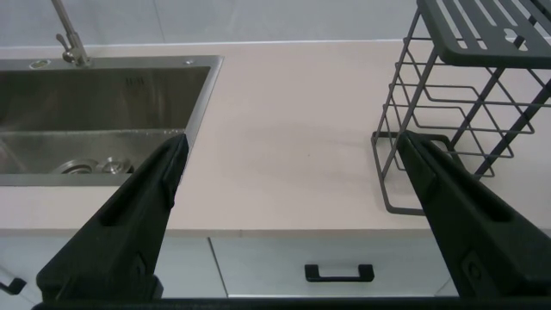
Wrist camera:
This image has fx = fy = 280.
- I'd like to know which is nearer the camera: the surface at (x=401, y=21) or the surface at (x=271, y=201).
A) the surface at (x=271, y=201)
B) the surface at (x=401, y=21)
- A
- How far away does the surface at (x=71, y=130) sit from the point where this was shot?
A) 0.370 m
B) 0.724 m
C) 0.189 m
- B
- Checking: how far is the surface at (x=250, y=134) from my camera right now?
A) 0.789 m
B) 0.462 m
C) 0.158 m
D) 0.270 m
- B
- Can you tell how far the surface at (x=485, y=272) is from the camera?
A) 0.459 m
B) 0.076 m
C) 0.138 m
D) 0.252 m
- B
